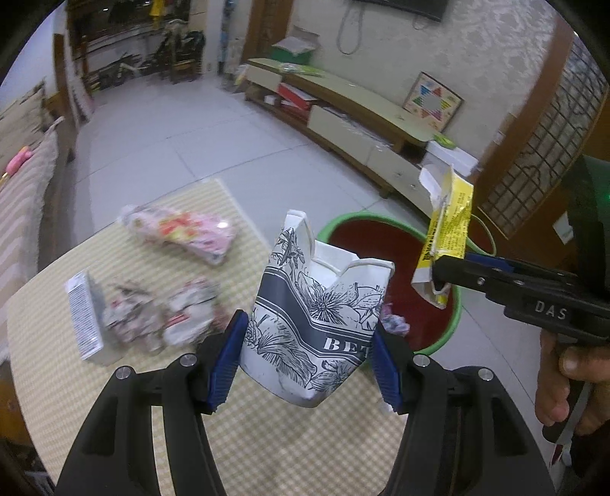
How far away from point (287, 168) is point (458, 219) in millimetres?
1107

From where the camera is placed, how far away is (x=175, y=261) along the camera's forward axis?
0.283 meters

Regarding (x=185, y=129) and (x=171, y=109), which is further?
(x=171, y=109)

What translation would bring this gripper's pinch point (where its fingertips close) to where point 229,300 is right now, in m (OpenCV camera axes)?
(-0.093, 0.018, 0.141)

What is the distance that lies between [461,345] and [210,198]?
103.6 centimetres

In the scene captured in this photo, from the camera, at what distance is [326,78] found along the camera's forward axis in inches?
47.06

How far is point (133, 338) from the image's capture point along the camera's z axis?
7.14 inches

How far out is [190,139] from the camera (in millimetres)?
1192

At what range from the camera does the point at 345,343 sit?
95 mm

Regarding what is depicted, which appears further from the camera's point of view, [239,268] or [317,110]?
[317,110]

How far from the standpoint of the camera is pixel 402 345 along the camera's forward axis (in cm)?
8.4

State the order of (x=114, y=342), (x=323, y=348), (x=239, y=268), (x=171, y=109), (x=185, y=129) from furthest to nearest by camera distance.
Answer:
(x=171, y=109) → (x=185, y=129) → (x=239, y=268) → (x=114, y=342) → (x=323, y=348)

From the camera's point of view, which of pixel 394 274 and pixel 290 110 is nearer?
pixel 394 274

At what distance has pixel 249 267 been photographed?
0.303 meters

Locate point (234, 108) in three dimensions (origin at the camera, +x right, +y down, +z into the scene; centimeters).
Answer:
(-56.9, -119.0, 153.8)

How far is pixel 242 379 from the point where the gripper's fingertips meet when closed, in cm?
15.1

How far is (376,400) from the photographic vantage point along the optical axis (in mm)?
232

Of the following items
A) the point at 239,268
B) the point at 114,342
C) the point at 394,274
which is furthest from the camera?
the point at 394,274

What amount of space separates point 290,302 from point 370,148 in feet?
3.913

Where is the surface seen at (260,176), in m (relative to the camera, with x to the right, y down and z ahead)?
(-0.222, -0.397, 1.090)

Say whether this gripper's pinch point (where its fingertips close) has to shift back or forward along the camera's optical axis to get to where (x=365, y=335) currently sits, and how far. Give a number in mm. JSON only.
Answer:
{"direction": "back", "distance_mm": 35}

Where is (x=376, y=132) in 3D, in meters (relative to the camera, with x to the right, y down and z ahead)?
(0.361, -0.629, 1.032)

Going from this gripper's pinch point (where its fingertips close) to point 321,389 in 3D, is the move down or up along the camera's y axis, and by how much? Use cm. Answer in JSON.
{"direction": "down", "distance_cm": 2.0}

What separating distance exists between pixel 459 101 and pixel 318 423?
1.445 meters

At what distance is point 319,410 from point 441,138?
1.217 m

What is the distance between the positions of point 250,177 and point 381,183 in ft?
2.201

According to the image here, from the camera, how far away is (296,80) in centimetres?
115.8
